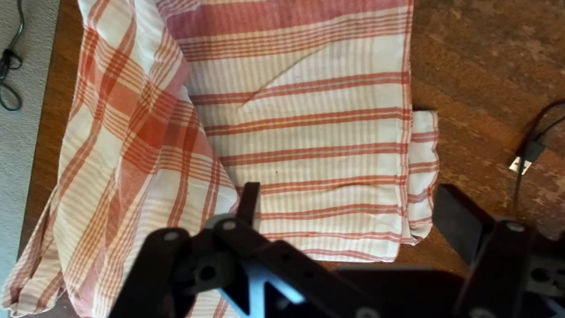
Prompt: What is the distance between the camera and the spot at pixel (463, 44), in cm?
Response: It's roughly 25.2 cm from the lens.

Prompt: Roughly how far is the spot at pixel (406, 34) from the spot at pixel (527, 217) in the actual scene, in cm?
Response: It comes to 21.0 cm.

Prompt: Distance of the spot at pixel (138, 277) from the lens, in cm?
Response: Depth: 8.9 cm.

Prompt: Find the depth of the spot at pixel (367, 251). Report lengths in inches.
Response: Estimated at 12.2 in.

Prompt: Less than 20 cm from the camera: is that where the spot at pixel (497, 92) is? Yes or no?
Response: no

